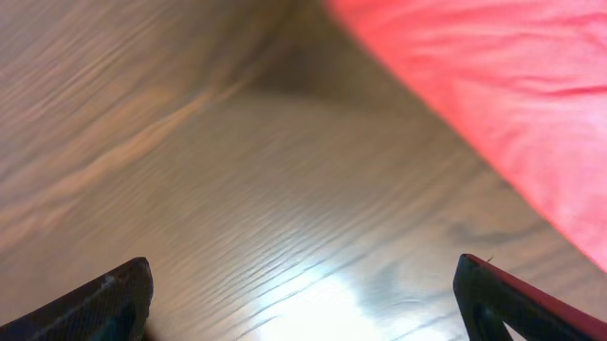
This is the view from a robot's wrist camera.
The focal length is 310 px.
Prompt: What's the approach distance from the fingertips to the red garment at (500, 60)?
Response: 16.6 cm

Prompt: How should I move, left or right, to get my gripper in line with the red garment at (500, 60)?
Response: Right

